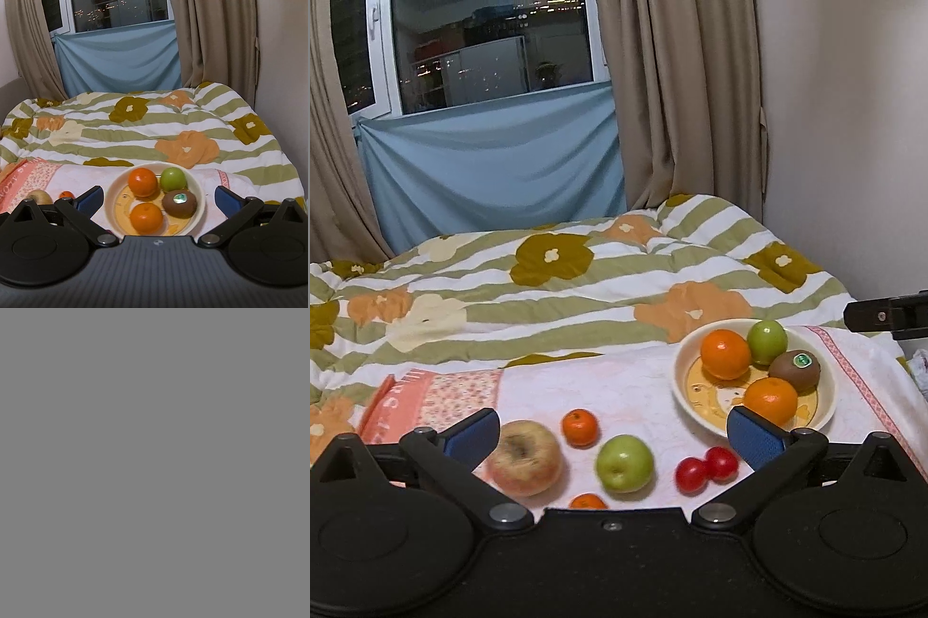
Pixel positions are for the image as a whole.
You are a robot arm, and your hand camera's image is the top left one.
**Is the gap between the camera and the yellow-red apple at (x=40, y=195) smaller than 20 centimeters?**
no

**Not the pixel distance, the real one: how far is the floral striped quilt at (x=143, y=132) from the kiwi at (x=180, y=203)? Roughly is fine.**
62 centimeters

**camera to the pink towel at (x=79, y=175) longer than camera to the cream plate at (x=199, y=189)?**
yes

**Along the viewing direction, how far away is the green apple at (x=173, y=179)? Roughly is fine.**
34 centimeters

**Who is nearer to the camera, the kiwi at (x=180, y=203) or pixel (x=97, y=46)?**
the kiwi at (x=180, y=203)

